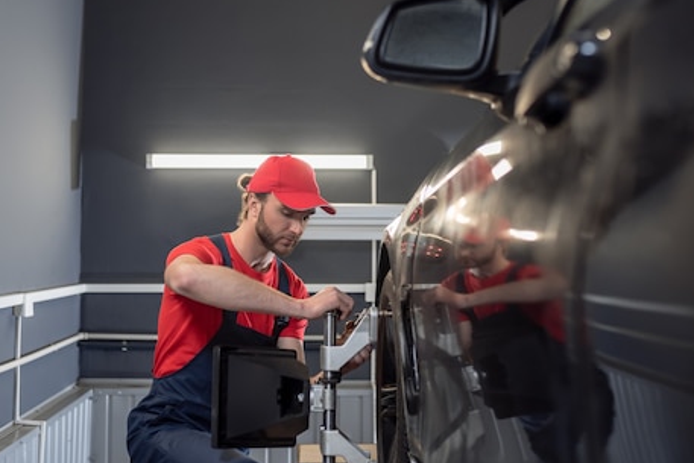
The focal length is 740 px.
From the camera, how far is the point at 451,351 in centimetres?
119

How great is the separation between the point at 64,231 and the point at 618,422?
401 centimetres

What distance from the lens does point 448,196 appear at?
50.5 inches

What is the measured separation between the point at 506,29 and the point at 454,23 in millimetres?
3849

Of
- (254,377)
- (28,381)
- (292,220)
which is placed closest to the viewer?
(254,377)

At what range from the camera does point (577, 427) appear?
0.68 meters

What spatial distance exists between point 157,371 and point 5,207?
1.32 meters

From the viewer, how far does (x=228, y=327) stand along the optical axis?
2.53 m

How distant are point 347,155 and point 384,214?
0.85 m

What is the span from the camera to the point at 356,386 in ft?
14.5

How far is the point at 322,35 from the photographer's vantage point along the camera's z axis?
15.0 feet

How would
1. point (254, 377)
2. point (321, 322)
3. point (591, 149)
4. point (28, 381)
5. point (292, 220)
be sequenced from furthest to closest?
point (321, 322)
point (28, 381)
point (292, 220)
point (254, 377)
point (591, 149)

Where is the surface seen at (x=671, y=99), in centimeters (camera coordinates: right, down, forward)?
(25, -10, 55)

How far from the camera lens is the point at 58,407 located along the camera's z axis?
383 centimetres

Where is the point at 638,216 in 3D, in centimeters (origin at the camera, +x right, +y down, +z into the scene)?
(23, -1, 58)

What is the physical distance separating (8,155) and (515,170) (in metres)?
3.03

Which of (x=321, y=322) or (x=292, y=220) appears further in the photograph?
(x=321, y=322)

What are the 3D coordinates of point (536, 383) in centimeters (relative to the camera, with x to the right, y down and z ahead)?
(20, 16, 78)

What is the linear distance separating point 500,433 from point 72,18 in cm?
413

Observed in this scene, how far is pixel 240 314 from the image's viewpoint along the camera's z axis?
259 centimetres

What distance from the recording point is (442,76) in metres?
0.94

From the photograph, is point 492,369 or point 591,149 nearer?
point 591,149

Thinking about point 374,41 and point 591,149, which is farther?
point 374,41
